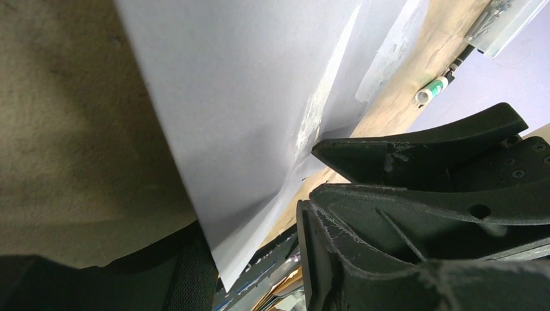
(1) Estimate the distance from the camera to point (337, 91). (Unit: inches)
Solution: 5.9 inches
(2) Give me the range from the camera to point (442, 107). (Unit: inches)
Solution: 24.7 inches
(3) Depth comparison between point (353, 92) and point (226, 181): which is farther?
Solution: Point (353, 92)
(4) Find the depth of point (354, 130). (Unit: inches)
Solution: 10.0 inches
